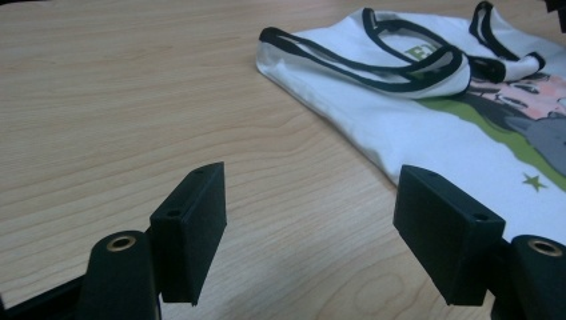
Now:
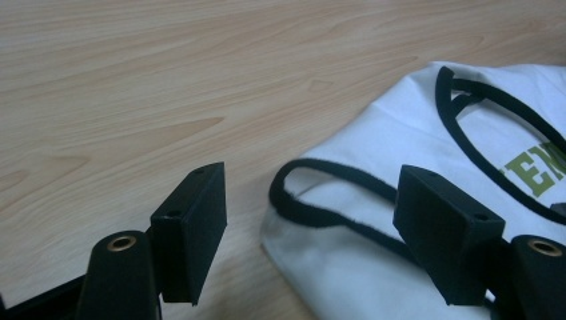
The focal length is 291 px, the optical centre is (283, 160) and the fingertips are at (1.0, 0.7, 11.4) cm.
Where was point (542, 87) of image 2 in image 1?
[439, 22]
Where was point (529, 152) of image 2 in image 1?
[420, 46]
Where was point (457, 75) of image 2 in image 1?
[381, 17]
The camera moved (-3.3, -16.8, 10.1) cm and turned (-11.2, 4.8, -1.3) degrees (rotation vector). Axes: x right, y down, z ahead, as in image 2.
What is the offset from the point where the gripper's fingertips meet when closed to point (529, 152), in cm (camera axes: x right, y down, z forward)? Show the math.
In image 1: (420, 46)
Lens distortion: small
With the camera's turn undone = (420, 46) rotated by (11.2, -4.8, 1.3) degrees = (407, -17)
Parallax in y = -17 − 152 = -169 px
Pixels from centre = -17 − 160 = -177 px
Depth = (focal length × move down − pixels from centre × move ahead) / parallax = (291 × (-16.8) − (-177) × 10.1) / (-169) = (-4888.8 − (-1787.7)) / (-169) = -3101.1 / (-169) = 18.3 cm
Right of the camera ≈ 15.7 cm
Down from the camera ≈ -0.5 cm
From the fingertips = (right, down, depth) − fingertips = (15.7, -0.5, 18.3) − (1.0, 0.7, 11.4) = (14.7, -1.2, 6.9) cm
Is that point where the fingertips would close? no
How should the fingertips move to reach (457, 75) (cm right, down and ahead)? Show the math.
In image 1: (381, 17)
Lens distortion: small
With the camera's turn undone = (381, 17) rotated by (11.2, -4.8, 1.3) degrees = (369, -55)
Parallax in y = -55 − 75 = -130 px
Pixels from centre = -55 − 160 = -215 px
Depth = (focal length × move down − pixels from centre × move ahead) / parallax = (291 × (-16.8) − (-215) × 10.1) / (-130) = (-4888.8 − (-2171.5)) / (-130) = -2717.3 / (-130) = 20.9 cm
Right of the camera = (x − centre x) × depth / focal length = (457 − 283) × 20.9 / 291 = 12.5 cm
Down from the camera = (y − centre y) × depth / focal length = (75 − 160) × 20.9 / 291 = -6.1 cm
From the fingertips = (right, down, depth) − fingertips = (12.5, -6.1, 20.9) − (1.0, 0.7, 11.4) = (11.5, -6.8, 9.5) cm
Is that point where the fingertips would close? no
